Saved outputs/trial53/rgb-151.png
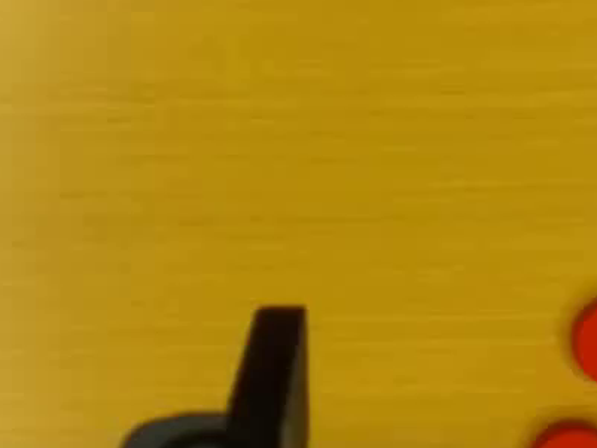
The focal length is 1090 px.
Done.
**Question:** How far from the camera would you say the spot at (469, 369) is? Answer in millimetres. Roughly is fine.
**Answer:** About 440 millimetres.

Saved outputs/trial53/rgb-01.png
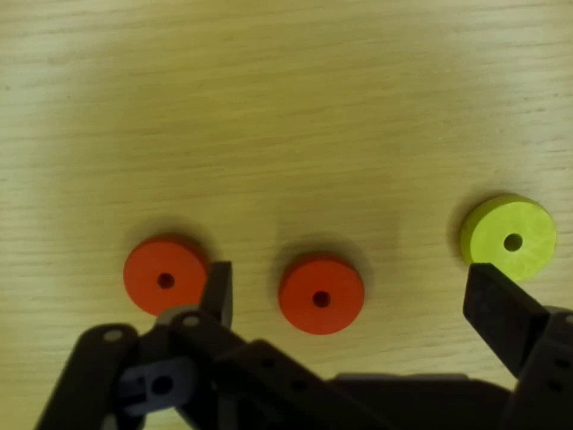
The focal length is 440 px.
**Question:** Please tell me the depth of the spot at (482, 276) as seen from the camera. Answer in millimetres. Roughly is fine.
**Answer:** About 150 millimetres.

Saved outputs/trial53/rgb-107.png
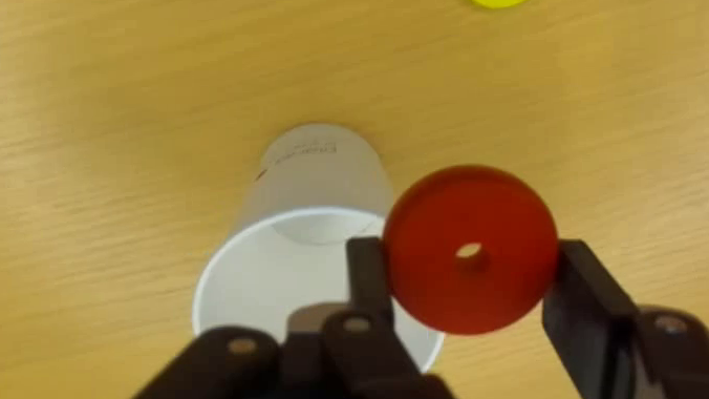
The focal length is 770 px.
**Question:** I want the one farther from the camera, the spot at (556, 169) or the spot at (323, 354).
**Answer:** The spot at (556, 169).

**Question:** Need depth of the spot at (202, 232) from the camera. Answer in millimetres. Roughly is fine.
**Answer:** About 373 millimetres.

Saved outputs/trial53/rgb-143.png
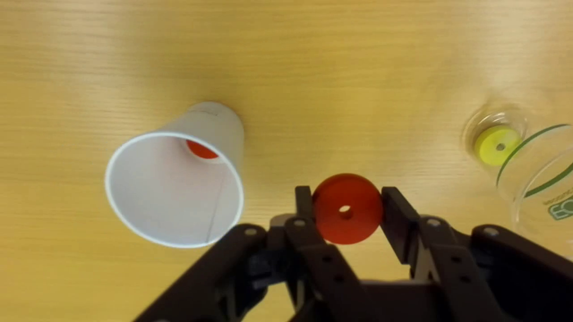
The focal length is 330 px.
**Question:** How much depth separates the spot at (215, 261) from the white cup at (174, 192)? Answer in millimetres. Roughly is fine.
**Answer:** About 169 millimetres.

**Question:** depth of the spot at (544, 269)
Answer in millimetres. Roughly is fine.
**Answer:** About 99 millimetres.

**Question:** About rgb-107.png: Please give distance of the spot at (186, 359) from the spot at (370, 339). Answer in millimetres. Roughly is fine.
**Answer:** About 29 millimetres.

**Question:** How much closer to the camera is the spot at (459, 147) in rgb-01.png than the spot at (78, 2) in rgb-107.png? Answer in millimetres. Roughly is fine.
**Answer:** 135 millimetres.

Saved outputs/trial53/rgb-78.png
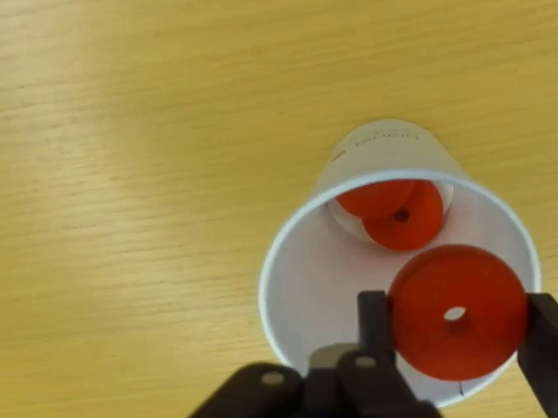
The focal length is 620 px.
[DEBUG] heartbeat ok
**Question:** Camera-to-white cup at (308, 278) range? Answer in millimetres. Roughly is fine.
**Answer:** About 244 millimetres.

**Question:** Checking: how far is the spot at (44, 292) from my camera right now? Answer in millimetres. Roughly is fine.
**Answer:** About 343 millimetres.

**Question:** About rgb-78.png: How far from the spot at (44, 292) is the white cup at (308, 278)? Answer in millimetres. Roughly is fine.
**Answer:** About 168 millimetres.

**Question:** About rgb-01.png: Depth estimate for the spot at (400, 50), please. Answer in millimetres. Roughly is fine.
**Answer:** About 172 millimetres.

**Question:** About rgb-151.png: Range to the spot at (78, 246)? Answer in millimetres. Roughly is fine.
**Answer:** About 445 millimetres.

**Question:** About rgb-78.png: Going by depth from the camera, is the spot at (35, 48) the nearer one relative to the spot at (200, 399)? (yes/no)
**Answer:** Yes.

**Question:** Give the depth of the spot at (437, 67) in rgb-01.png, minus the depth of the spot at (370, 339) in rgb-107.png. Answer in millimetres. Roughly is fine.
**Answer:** 51 millimetres.

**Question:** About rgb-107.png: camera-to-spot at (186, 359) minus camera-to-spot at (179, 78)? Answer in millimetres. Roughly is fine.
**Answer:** About -220 millimetres.

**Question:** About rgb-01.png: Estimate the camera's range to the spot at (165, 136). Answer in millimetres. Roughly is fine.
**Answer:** About 177 millimetres.

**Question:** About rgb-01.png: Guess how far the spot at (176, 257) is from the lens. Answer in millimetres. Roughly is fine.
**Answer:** About 181 millimetres.

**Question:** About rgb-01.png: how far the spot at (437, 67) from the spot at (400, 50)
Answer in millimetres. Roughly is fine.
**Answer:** About 16 millimetres.

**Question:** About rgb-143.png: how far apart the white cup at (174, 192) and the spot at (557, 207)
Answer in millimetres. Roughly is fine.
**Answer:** About 367 millimetres.

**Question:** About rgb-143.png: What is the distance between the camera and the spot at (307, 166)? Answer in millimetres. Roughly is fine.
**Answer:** About 323 millimetres.

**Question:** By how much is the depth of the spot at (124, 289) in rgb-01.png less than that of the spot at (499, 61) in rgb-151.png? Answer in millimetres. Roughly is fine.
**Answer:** 217 millimetres.

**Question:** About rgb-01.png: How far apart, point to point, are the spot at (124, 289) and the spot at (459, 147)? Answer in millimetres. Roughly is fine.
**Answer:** About 157 millimetres.

